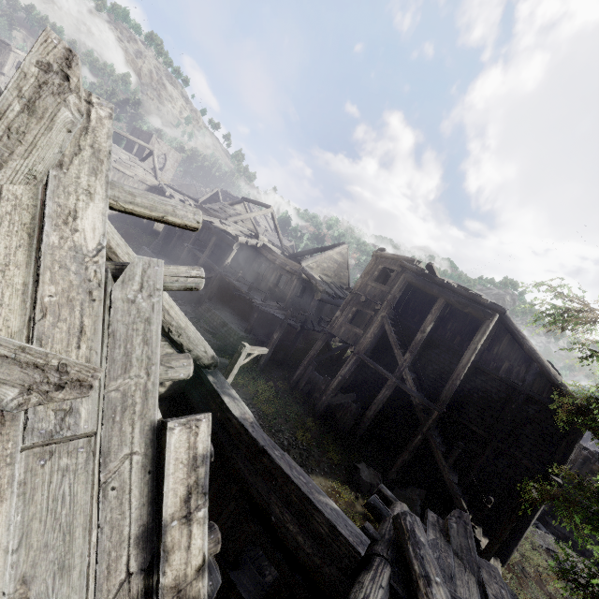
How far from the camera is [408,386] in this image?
1498cm

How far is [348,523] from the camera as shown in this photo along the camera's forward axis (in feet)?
14.2

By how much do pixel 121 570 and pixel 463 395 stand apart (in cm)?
1710

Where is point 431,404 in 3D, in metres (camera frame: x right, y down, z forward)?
(6.32, 5.02, 14.29)

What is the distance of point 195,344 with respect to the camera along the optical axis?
5.30 meters

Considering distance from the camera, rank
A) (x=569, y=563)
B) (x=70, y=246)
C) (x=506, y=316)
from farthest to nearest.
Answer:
1. (x=569, y=563)
2. (x=506, y=316)
3. (x=70, y=246)

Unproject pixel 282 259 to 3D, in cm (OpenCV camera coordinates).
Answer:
(-127, -292, 2197)

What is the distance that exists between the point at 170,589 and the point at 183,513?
0.49m

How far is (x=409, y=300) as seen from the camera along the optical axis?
1797cm

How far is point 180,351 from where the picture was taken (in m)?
5.38

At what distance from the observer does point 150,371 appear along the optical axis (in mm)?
2334

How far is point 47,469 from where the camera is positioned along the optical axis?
1.85 meters

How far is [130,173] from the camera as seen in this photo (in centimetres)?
3047

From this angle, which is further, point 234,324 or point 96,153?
point 234,324

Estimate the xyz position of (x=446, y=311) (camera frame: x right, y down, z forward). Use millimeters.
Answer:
(8275, 657, 16812)

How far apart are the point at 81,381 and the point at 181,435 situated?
32.0 inches

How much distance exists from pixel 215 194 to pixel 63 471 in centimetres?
4459

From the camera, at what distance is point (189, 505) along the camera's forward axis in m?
2.34

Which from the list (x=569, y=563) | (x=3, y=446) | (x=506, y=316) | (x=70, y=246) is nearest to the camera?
(x=3, y=446)

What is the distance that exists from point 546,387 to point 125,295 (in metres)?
18.2

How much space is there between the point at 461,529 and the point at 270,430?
9468mm

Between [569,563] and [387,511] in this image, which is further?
[569,563]

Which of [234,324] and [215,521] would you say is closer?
[215,521]
